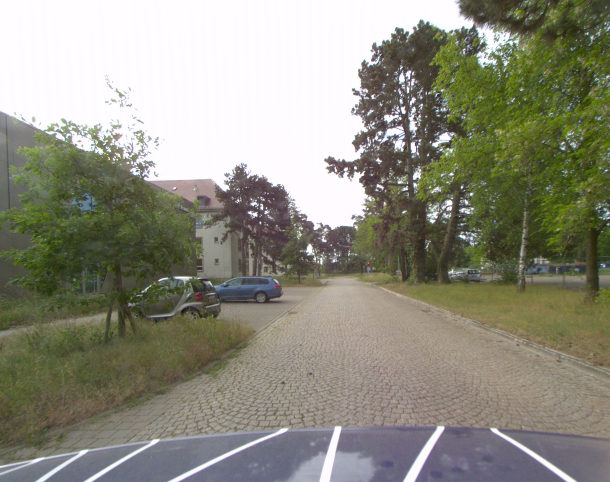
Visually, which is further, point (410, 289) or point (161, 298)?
point (410, 289)

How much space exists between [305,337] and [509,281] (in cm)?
1919

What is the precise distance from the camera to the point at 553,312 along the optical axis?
8.13 metres

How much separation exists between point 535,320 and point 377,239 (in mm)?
20329

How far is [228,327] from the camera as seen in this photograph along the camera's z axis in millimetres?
7596

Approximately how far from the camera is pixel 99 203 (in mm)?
7508

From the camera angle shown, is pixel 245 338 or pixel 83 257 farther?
pixel 245 338

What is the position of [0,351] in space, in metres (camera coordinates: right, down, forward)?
(-5.97, 2.23, 6.54)

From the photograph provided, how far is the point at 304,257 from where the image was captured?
1539 inches

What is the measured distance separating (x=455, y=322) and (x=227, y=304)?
12.3 meters

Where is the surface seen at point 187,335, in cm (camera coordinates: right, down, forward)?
(-266, 218, 709)

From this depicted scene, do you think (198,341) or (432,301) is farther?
(432,301)

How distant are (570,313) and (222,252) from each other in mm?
47486

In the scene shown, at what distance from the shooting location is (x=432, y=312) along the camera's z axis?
11.6m

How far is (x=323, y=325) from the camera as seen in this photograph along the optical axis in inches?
376

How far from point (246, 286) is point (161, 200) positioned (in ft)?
33.1

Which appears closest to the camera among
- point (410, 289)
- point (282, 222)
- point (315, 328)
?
point (315, 328)

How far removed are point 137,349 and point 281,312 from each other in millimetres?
7776

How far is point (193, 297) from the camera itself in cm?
976

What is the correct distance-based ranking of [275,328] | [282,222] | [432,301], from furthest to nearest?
[282,222], [432,301], [275,328]

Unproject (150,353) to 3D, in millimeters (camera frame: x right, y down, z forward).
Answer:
(-2613, 1935, 5337)

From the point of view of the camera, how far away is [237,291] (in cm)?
1689

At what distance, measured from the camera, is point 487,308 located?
9816 mm
